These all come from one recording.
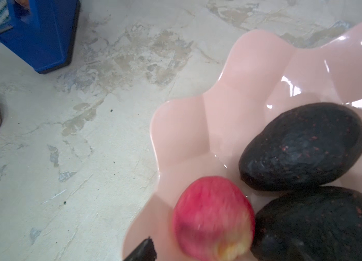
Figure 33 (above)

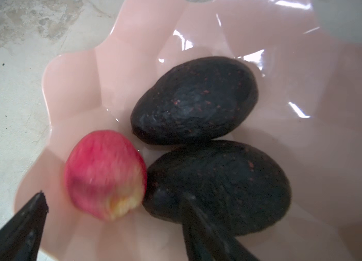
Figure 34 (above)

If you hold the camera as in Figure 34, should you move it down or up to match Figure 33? up
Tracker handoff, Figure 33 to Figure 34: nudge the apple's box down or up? up
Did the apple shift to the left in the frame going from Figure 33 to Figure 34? yes
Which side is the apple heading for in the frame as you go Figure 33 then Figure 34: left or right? left
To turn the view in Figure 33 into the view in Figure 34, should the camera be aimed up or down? down
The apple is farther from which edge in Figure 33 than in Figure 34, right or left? left
